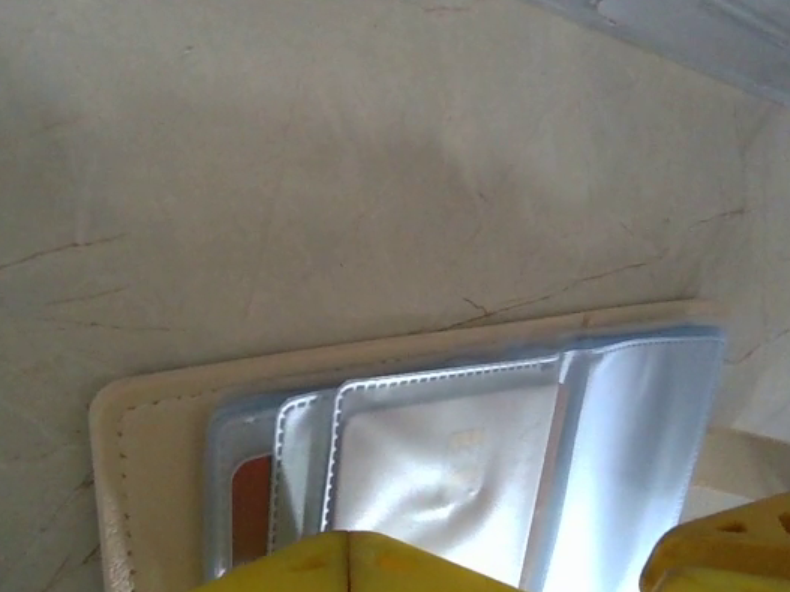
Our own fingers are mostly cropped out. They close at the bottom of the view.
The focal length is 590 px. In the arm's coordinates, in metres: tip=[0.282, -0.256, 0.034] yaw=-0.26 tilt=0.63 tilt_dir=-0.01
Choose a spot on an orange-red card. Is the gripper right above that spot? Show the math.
Orange-red card: pixel (251, 498)
Going straight down, the gripper lands at: (301, 521)
Offset right in the image: about -0.011 m
Offset up in the image: about 0.011 m
Image right, in the arm's axes = (cos(yaw), sin(yaw)) = (cos(-0.26), sin(-0.26)) = (0.966, -0.257)
Image up, in the arm's axes = (-sin(yaw), cos(yaw)) = (0.257, 0.966)
Move = offset right * image right + offset up * image up = -0.011 * (0.966, -0.257) + 0.011 * (0.257, 0.966) = (-0.008, 0.013) m
New position = tip + move = (0.282, -0.256) + (-0.008, 0.013) = (0.274, -0.243) m
Length of the move = sqrt((-0.008)^2 + 0.013^2) = 0.015 m
Lined up (within 0.02 m)? 0.015 < 0.02, so yes
